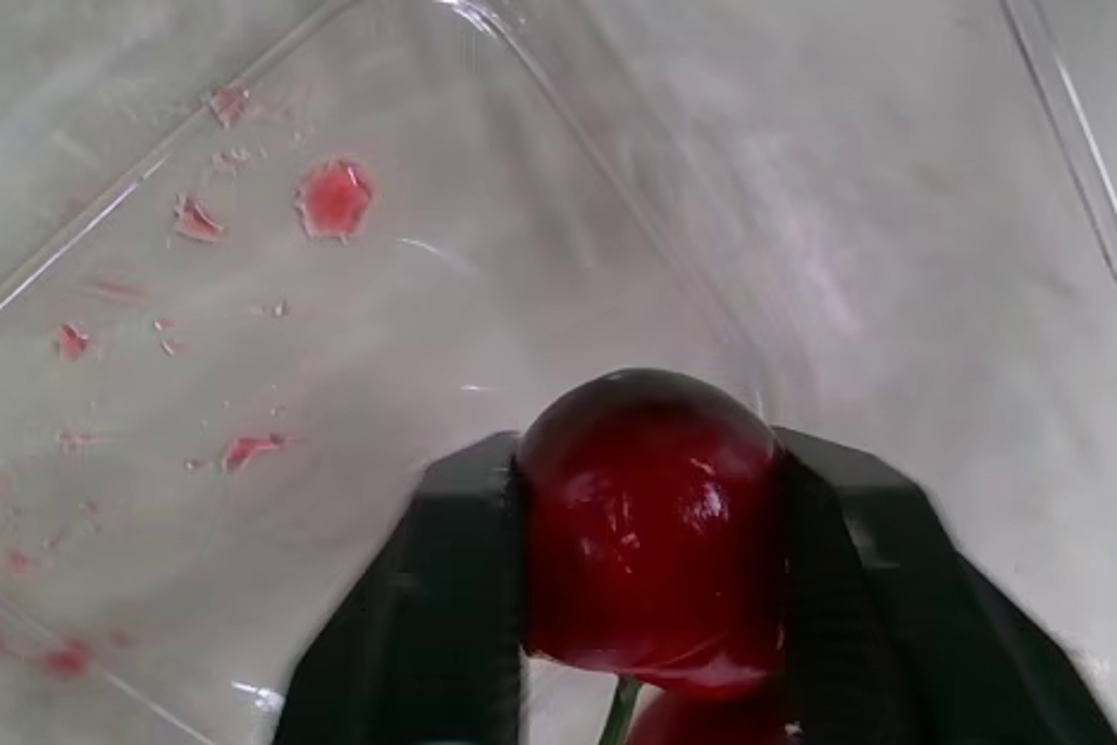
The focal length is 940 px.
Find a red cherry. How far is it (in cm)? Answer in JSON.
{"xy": [655, 562], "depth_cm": 8.4}
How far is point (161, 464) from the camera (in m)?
0.121
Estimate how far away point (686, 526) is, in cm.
8.4
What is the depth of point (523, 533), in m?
0.087
